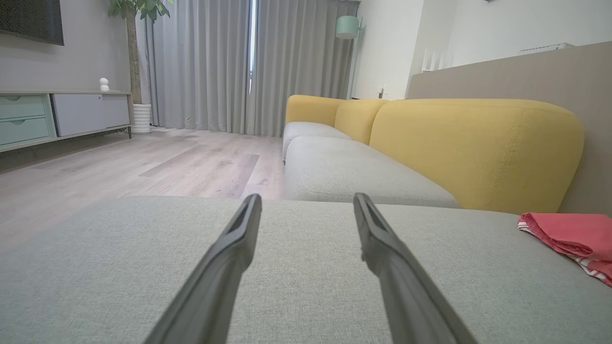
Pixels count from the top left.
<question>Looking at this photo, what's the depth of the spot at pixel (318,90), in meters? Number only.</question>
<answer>3.558</answer>
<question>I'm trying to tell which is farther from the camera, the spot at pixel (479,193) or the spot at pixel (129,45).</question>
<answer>spot at pixel (129,45)</answer>
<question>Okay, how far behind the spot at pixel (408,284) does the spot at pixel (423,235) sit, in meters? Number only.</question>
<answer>0.326</answer>
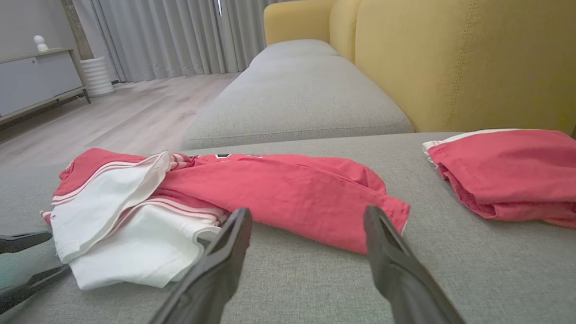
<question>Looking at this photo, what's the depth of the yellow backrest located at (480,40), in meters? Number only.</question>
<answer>0.487</answer>
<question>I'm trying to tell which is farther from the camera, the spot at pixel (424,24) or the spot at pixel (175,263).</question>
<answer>spot at pixel (424,24)</answer>
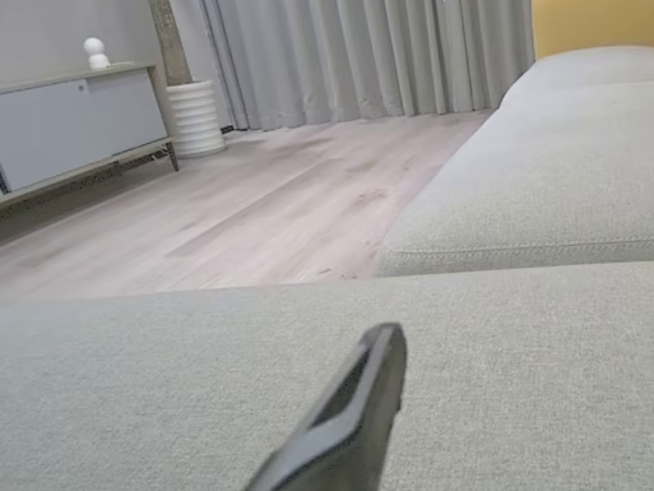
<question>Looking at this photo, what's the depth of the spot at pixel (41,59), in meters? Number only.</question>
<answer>3.130</answer>
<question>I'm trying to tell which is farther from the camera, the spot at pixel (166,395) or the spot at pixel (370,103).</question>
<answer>spot at pixel (370,103)</answer>
